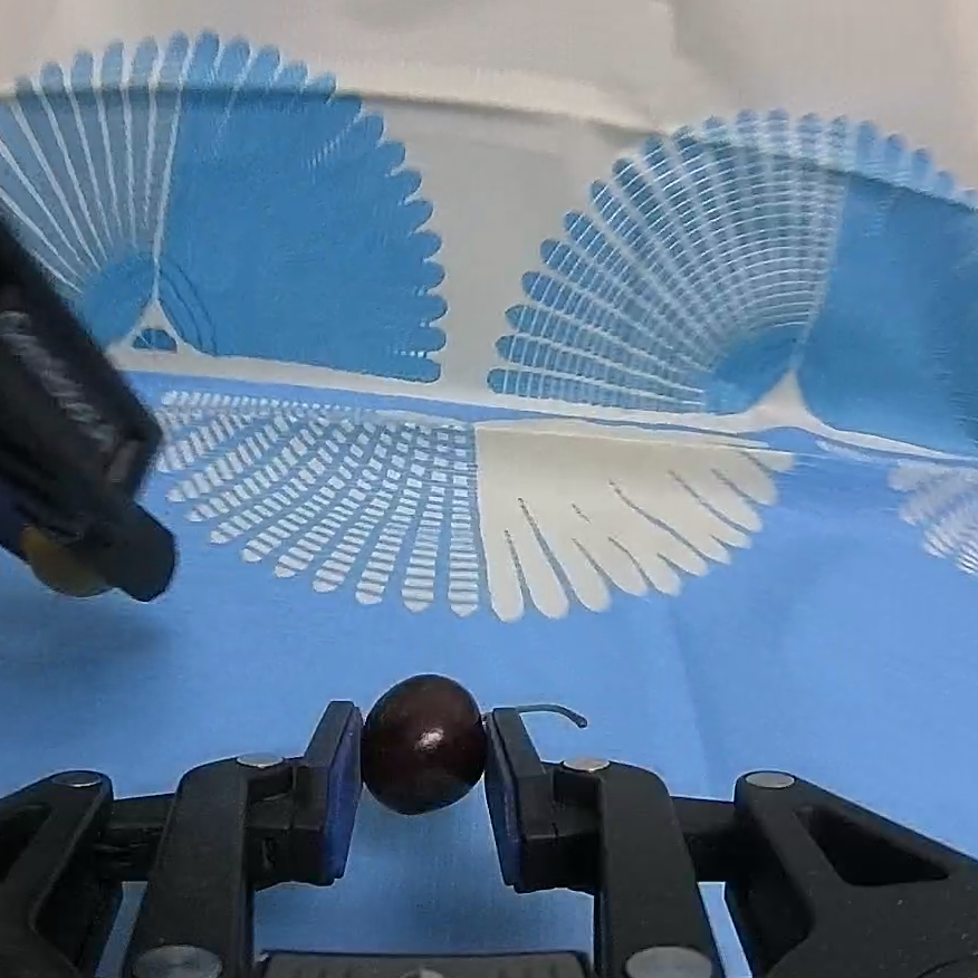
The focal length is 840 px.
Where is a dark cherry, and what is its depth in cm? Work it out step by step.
Location: (423, 751)
Opposite edges: (423, 674), (423, 813)
Apparent span = 813 - 674 = 139 px
Actual span ≈ 2.4 cm
Distance from the camera = focal length × actual span / apparent span = 840 × 2.4 / 139 = 14.5 cm
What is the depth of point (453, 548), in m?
0.281
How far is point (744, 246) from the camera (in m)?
0.338
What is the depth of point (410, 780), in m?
0.134
